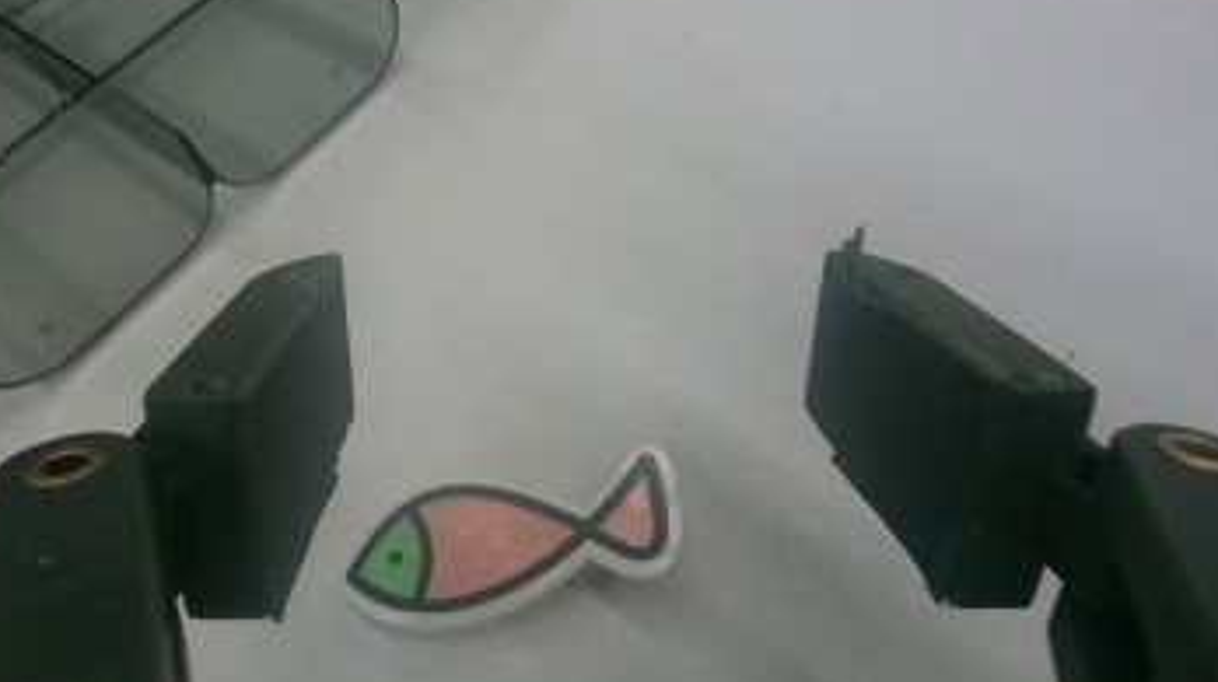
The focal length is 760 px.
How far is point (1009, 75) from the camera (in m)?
0.164
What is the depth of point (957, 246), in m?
0.144
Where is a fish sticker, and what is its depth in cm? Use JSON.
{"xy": [474, 547], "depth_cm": 12.3}
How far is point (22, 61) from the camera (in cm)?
19.5
